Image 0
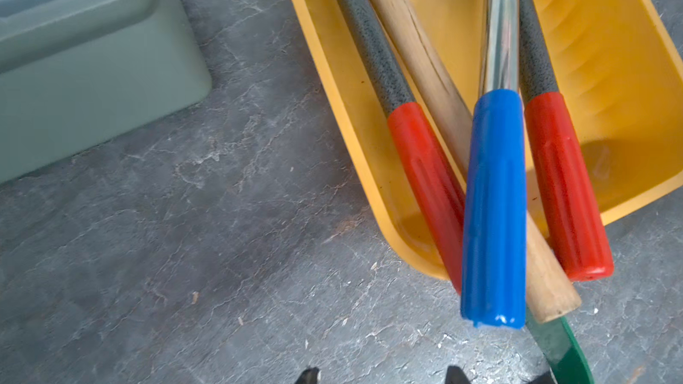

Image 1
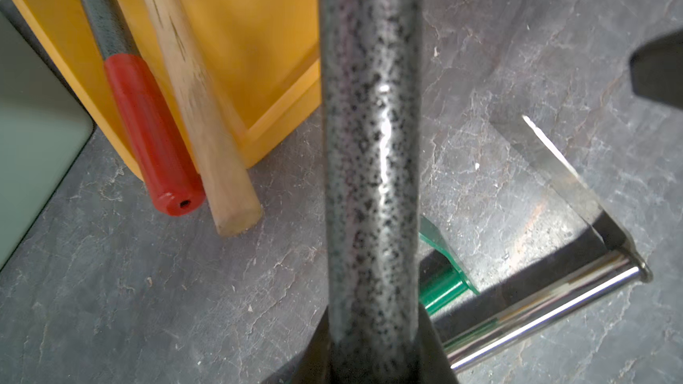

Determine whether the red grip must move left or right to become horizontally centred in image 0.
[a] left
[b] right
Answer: a
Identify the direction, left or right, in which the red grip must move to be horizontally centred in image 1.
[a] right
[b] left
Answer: a
